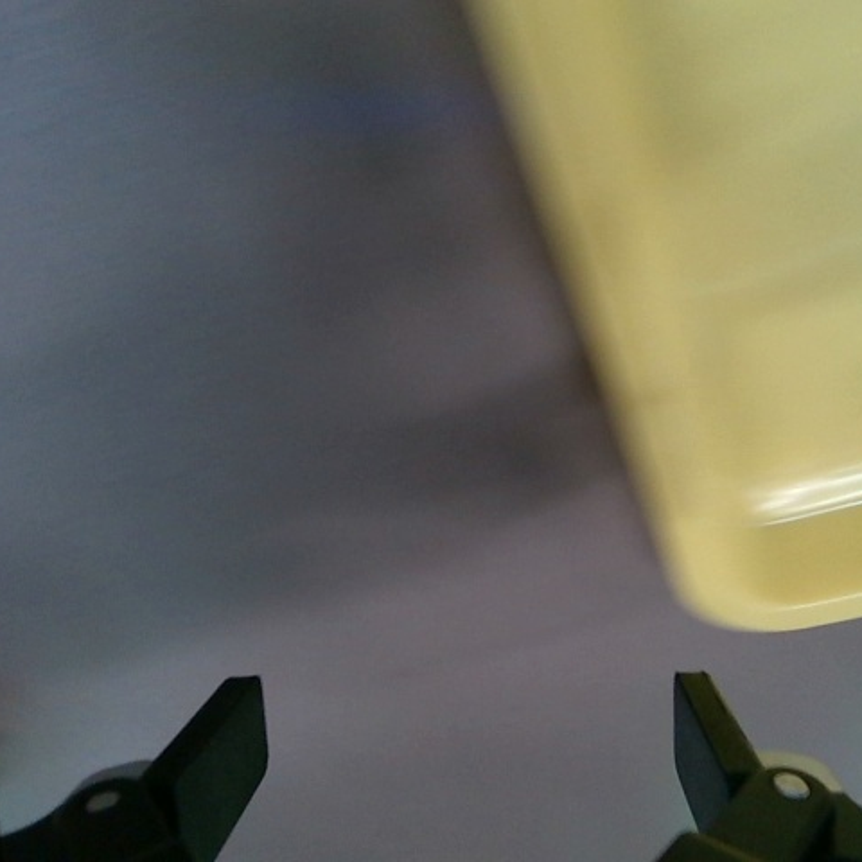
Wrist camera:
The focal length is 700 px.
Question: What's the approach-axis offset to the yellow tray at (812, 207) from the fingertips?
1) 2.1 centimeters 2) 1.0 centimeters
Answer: 1

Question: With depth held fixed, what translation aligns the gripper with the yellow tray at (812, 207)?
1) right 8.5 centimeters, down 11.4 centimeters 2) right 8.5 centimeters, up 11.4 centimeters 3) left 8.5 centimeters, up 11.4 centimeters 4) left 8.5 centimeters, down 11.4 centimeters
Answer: 2

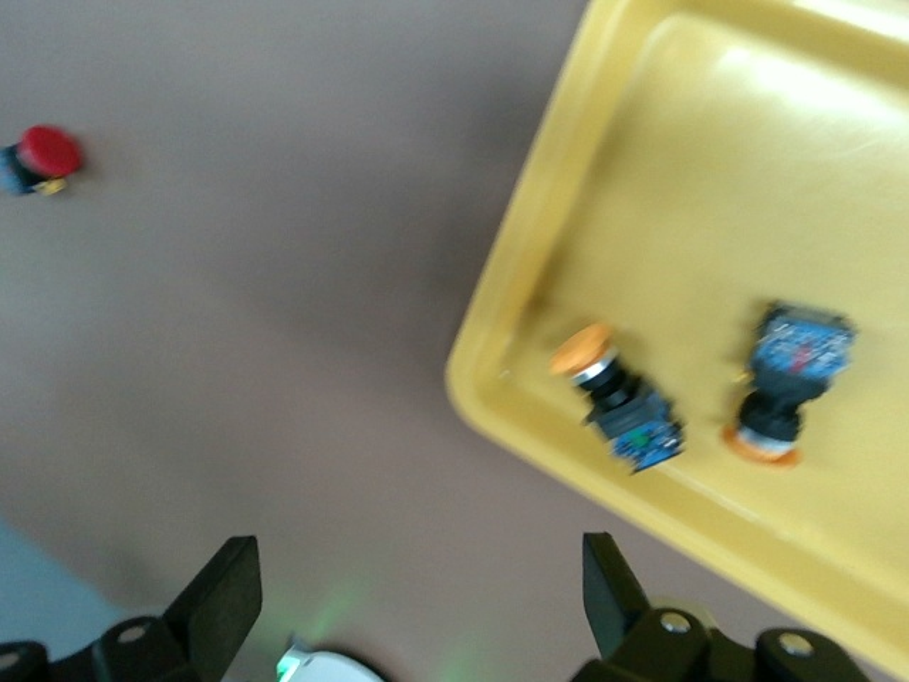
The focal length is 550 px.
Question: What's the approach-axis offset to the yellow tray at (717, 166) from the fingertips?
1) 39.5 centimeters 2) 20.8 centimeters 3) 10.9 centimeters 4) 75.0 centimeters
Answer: 3

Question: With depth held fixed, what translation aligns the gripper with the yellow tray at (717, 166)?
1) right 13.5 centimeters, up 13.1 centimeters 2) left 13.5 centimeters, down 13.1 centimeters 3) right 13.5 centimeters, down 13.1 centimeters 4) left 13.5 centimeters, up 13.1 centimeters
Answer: 1

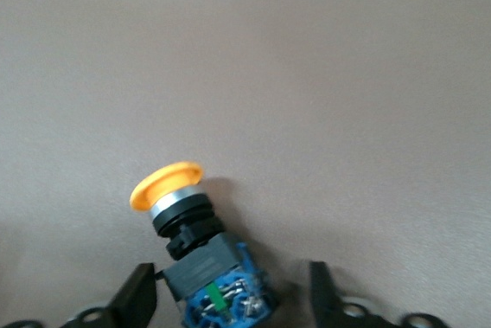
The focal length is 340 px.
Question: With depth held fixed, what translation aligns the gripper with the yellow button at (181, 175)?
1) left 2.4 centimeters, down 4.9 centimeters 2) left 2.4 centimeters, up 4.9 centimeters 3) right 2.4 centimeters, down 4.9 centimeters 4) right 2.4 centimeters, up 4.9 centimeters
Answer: 2

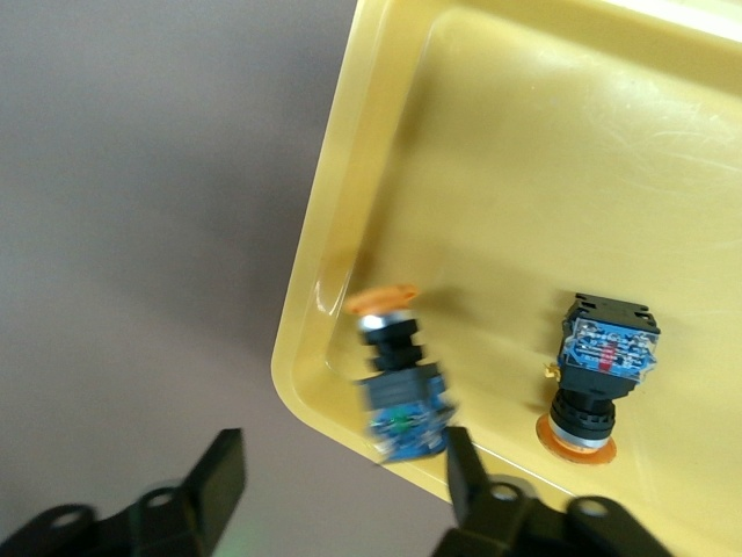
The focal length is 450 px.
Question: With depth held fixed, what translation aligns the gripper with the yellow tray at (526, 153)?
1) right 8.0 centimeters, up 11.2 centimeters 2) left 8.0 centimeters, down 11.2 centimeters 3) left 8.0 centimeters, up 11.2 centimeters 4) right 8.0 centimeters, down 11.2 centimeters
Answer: 1

